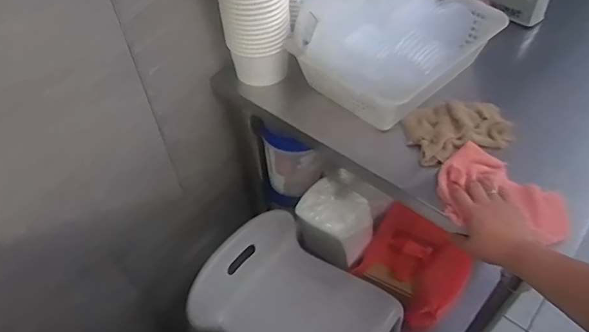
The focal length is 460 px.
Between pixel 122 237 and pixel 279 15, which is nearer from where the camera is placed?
pixel 279 15

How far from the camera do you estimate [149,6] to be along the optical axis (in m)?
0.734

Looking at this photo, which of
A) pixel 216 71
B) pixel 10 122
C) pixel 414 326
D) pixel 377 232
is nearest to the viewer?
pixel 10 122

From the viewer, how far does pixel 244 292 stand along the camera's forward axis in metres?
1.010

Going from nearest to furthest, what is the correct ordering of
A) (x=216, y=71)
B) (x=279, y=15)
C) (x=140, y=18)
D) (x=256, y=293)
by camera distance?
(x=140, y=18)
(x=279, y=15)
(x=216, y=71)
(x=256, y=293)

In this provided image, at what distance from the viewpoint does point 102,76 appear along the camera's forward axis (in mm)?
742

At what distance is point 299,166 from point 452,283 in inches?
20.03

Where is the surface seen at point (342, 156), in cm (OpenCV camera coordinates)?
(8.1, -1.6, 78.2)

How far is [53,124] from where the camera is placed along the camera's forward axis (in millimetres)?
727

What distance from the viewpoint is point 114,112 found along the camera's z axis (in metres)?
0.796

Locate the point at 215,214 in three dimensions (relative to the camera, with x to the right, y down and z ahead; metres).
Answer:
(-0.206, 0.128, 1.192)

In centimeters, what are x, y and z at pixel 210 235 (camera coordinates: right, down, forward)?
(-22.6, 18.8, 122.7)

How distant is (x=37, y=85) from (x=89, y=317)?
0.601 metres

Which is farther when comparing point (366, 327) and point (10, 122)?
point (366, 327)

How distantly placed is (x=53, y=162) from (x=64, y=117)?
0.272 ft

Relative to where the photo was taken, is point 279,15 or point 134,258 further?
point 134,258

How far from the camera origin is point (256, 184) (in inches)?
46.83

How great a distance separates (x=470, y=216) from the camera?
0.655 m

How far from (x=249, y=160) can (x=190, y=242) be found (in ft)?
0.892

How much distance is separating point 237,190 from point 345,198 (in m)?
0.290

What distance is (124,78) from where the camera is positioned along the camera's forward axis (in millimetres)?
774

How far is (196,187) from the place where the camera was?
106.7cm

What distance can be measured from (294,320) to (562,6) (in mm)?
1118
